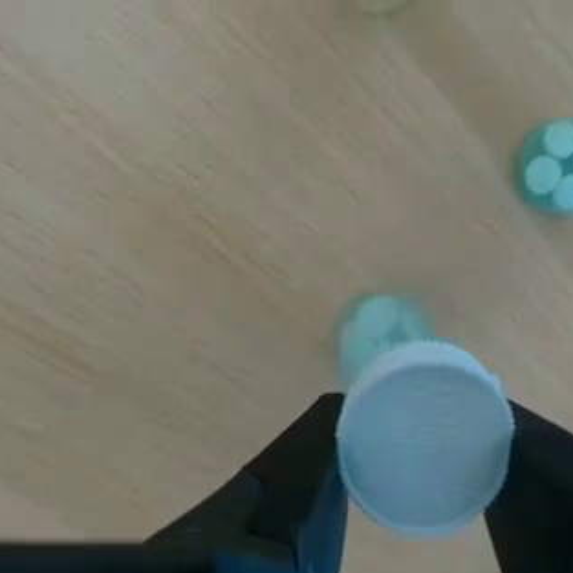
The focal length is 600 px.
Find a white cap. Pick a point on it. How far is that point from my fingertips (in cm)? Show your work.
Where the fingertips would meet: at (404, 431), depth ≈ 10.9 cm
White cap: at (427, 421), depth ≈ 8.5 cm
Ahead = object depth - fingertip depth = 8.5 - 10.9 = -2.4 cm
Right of the fingertips ≈ 0.1 cm
Down from the fingertips ≈ -0.5 cm
Distance = √(ahead² + right² + down²) = √((-2.4)² + 0.1² + (-0.5)²) = 2.5 cm
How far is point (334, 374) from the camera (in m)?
0.139
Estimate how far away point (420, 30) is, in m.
0.126
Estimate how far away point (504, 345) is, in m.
0.148
